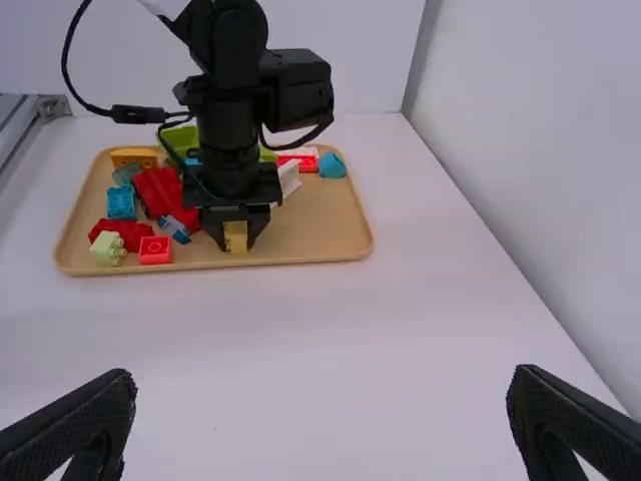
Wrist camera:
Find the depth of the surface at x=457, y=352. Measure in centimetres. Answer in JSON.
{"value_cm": 41.2}
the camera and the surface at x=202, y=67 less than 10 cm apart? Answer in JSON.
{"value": false}
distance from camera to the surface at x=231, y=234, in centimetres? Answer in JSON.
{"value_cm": 45.5}
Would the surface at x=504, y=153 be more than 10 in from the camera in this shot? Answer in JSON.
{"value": true}
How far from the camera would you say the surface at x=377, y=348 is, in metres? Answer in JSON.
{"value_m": 0.407}
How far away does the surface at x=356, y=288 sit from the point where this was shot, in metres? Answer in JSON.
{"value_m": 0.463}
